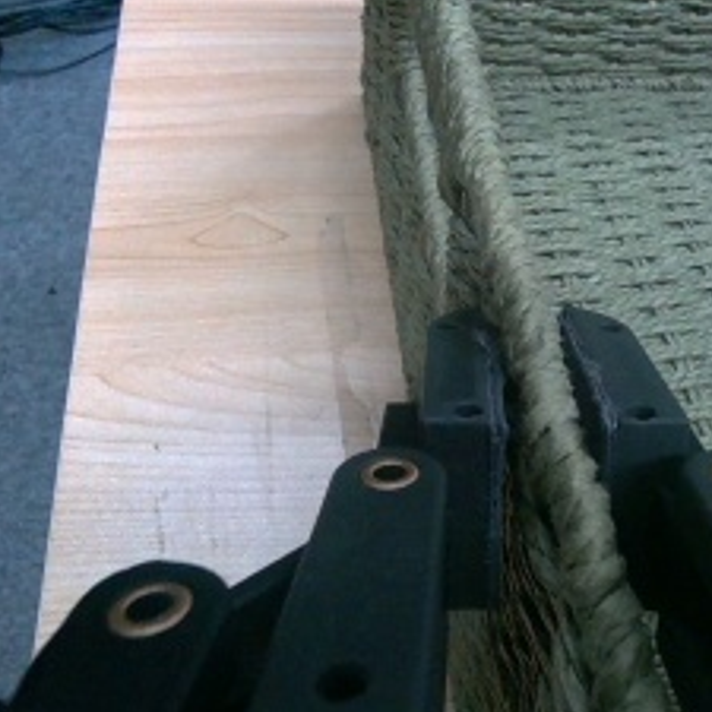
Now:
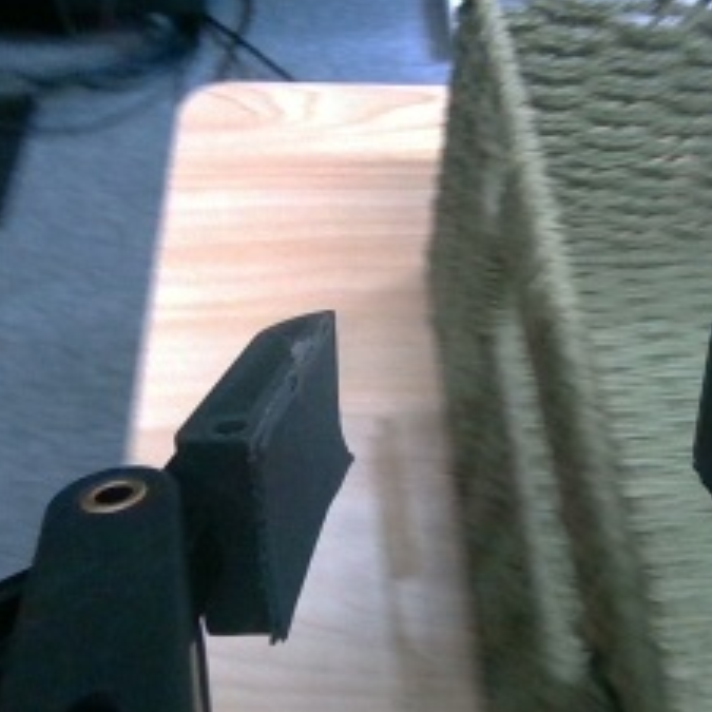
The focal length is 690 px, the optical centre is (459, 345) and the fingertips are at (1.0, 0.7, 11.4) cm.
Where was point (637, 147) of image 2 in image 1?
out of view
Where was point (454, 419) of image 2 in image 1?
[388, 218]
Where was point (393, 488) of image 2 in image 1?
[335, 274]
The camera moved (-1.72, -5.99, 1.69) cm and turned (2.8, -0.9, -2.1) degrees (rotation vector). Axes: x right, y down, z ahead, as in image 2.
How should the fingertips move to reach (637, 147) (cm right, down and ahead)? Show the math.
Same point in image 1: out of view, so can't triangulate
Depth by eye ≈ 24.0 cm
Right of the camera = (x − centre x) × depth ÷ focal length = (637 − 459) × 24.0 ÷ 690 = 6.2 cm
Down from the camera = (y − centre y) × depth ÷ focal length = (147 − 345) × 24.0 ÷ 690 = -6.9 cm
Offset = (right, down, depth) − fingertips = (6.2, -6.9, 24.0) − (1.0, 0.7, 11.4) = (5.2, -7.6, 12.6) cm
If I closed now, would that point be between the fingertips? no
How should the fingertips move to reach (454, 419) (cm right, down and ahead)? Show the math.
Same point in image 1: (388, 218)
Lens distortion: small
Without the rotation = (388, 218) rotated by (-2.8, 0.9, 2.1) degrees = (403, 250)
Shift in y = 250 − 419 = -169 px
Pixels from centre = 250 − 345 = -95 px
Depth = (focal length × move down − pixels from centre × move ahead) ÷ shift = (690 × (-5.99) − (-95) × 1.69) ÷ (-169) = (-4133.1 − (-160.55)) ÷ (-169) = -3972.55 ÷ (-169) = 23.5 cm
Right of the camera = (x − centre x) × depth ÷ focal length = (454 − 459) × 23.5 ÷ 690 = -0.2 cm
Down from the camera = (y − centre y) × depth ÷ focal length = (419 − 345) × 23.5 ÷ 690 = 2.5 cm
Offset = (right, down, depth) − fingertips = (-0.2, 2.5, 23.5) − (1.0, 0.7, 11.4) = (-1.2, 1.8, 12.1) cm
If I closed now, would that point be between the fingertips? no
